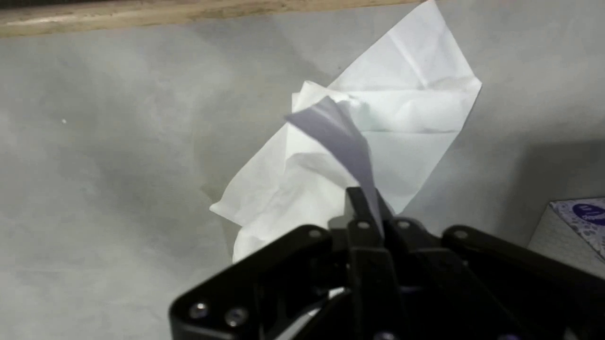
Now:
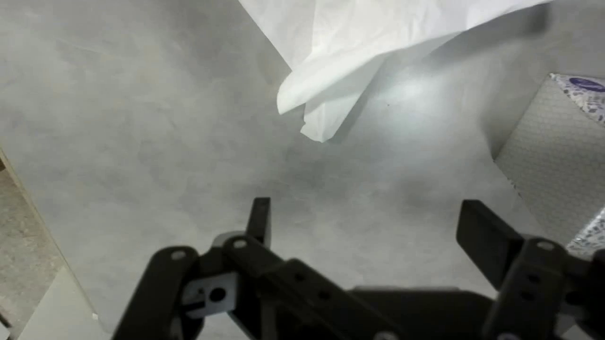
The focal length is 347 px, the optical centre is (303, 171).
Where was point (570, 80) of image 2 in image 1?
[574, 211]
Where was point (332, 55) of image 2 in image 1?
hidden
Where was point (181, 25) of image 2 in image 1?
[151, 232]
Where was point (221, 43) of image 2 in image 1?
[197, 239]
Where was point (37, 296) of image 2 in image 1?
out of view
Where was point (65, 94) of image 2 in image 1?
[31, 312]
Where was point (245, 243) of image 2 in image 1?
on the gripper
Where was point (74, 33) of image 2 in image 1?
[33, 260]
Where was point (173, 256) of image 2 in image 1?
on the gripper
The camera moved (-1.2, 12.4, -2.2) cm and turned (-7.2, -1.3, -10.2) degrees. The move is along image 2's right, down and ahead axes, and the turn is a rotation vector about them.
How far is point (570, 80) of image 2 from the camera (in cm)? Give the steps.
In image 1: (574, 211)
Lens distortion: small
Without the rotation = (574, 211) rotated by (7.2, 1.3, 10.2) degrees = (575, 216)
Parallax in y = 216 - 80 = 136 px
Pixels from centre = 216 - 171 = 45 px
Depth = (focal length * move down - pixels from centre * move ahead) / parallax = (347 * 12.4 - 45 * (-2.2)) / 136 = (4302.8 - (-99)) / 136 = 4401.8 / 136 = 32.4 cm
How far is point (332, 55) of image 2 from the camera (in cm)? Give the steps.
In image 1: hidden, so can't triangulate
Estimated depth ≈ 30.2 cm
